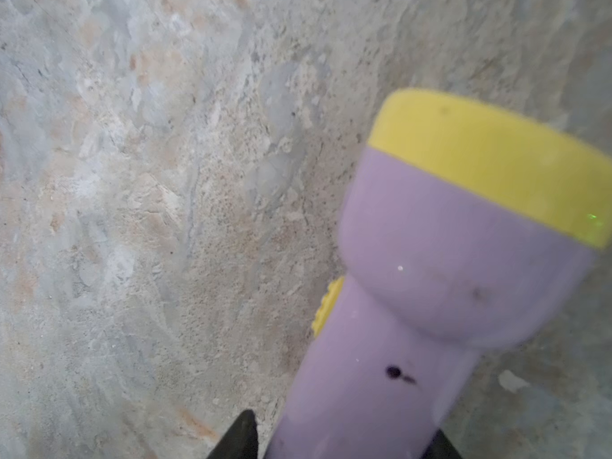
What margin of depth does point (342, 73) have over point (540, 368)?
About 21 millimeters.
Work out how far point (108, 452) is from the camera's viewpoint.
About 173 millimeters.
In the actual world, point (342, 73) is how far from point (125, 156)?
About 105 millimeters.
